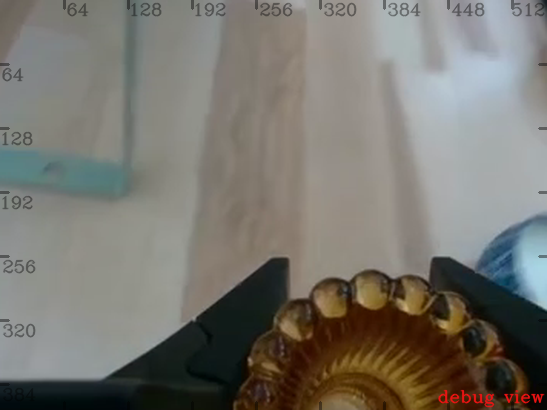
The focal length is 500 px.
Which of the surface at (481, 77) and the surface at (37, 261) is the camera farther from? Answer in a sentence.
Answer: The surface at (481, 77) is the farther one.
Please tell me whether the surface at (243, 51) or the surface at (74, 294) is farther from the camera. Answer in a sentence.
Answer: The surface at (243, 51) is the farther one.
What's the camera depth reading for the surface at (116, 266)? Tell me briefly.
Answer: 200 mm.
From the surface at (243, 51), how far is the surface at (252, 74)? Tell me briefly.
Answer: Roughly 19 mm in a straight line.
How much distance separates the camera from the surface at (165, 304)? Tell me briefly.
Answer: 197 mm, roughly.
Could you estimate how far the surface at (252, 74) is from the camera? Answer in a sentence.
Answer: The depth is 283 mm.
